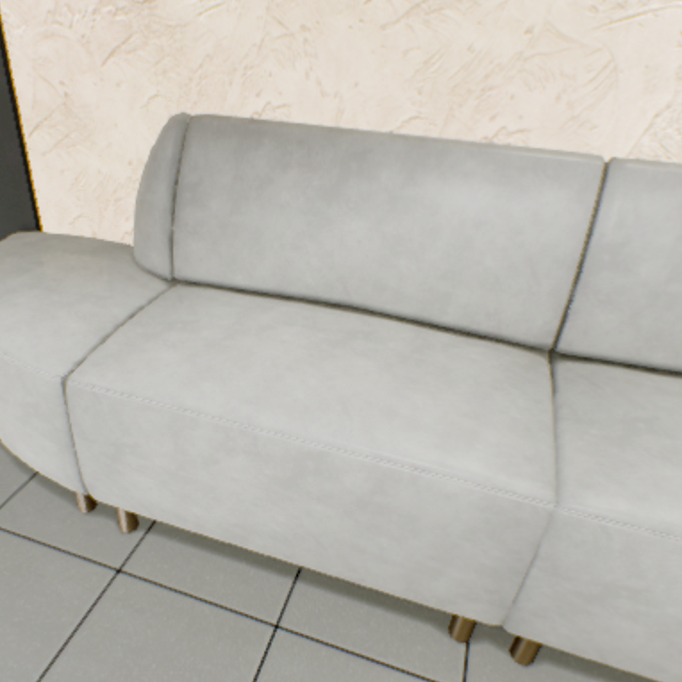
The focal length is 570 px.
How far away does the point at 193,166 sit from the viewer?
1.80 metres

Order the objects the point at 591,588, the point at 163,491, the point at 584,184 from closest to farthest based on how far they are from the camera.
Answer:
the point at 591,588
the point at 163,491
the point at 584,184

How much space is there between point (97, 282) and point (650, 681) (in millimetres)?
1941

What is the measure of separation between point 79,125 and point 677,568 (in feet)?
7.30

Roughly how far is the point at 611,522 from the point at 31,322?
5.05 feet

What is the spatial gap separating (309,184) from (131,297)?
652 millimetres

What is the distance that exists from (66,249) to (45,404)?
2.50 ft

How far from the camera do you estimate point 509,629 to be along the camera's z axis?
55.4 inches

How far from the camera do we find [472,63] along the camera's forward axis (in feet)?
5.63

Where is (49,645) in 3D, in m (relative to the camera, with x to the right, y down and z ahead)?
(-0.77, 0.80, 1.35)

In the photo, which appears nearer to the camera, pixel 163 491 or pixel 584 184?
pixel 163 491

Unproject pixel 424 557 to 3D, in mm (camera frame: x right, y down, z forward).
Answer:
(191, 519, 1345)

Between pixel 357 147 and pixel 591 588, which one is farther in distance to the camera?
pixel 357 147

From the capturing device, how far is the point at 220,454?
1.36m

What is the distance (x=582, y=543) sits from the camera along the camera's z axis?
1219 mm

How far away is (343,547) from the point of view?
54.9 inches

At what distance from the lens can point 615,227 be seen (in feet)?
5.24

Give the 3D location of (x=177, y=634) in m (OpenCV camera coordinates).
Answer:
(-0.44, 0.79, 1.43)

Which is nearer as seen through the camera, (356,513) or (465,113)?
(356,513)

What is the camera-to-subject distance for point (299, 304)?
1.81 metres

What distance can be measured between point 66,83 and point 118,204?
1.42 ft

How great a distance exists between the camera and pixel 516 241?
1.64m

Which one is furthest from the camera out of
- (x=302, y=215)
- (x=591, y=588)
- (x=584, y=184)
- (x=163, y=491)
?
(x=302, y=215)
